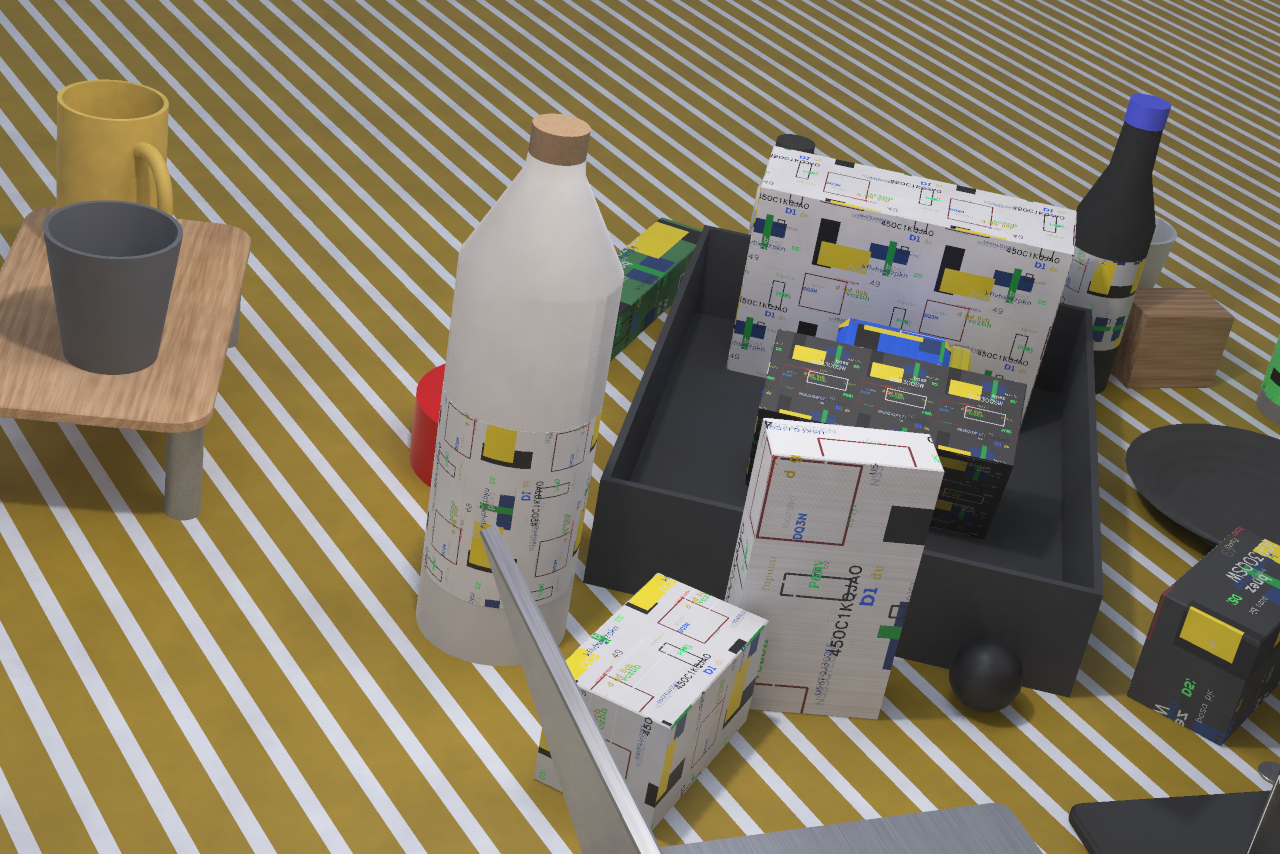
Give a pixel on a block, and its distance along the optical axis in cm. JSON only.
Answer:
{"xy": [1172, 339], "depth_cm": 153.6}

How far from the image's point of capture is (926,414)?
1.248 m

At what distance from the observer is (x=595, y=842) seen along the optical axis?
0.863m

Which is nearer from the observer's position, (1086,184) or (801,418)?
(801,418)

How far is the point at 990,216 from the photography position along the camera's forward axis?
1378 millimetres

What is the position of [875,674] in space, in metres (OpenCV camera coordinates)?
(0.133, 0.140, 1.111)

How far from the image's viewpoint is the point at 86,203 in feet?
3.874

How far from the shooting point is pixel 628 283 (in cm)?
148.7

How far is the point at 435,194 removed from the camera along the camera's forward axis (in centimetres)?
166.7

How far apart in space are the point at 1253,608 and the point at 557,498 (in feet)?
1.365

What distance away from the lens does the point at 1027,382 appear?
1.420 m

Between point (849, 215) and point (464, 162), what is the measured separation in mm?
482

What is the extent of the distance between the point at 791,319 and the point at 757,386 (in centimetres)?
5.8

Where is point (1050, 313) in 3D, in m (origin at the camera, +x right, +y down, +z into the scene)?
(0.288, -0.080, 1.382)

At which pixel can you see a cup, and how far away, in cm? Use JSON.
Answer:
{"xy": [108, 289], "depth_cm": 113.7}

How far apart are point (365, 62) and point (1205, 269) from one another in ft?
2.680

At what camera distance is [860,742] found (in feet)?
3.634

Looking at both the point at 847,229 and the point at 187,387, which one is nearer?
the point at 187,387

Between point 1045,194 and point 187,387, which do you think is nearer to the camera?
point 187,387
